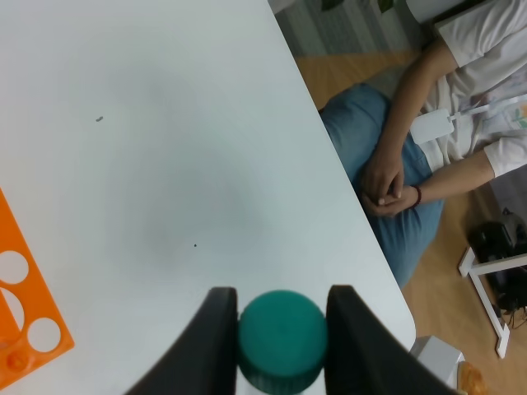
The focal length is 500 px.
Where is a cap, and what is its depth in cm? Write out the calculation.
Pixel: (282, 337)
Edge pixels: (238, 342), (327, 342)
Size in the image = 327 − 238 = 89 px
Physical size ≈ 1.9 cm
Depth = focal length × physical size ÷ size in the image = 500 × 1.9 ÷ 89 = 10.7 cm
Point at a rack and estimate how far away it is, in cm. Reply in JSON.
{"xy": [25, 330], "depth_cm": 22.5}
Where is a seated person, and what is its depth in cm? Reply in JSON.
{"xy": [412, 164], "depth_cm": 108.7}
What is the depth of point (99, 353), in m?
0.306
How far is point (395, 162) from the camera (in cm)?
101.2
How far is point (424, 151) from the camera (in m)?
1.105
